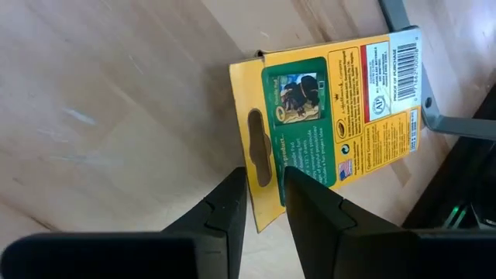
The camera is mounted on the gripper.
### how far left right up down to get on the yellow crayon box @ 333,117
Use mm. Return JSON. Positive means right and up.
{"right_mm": 27, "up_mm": 25}

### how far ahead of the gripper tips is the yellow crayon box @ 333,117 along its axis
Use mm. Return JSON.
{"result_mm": 12}

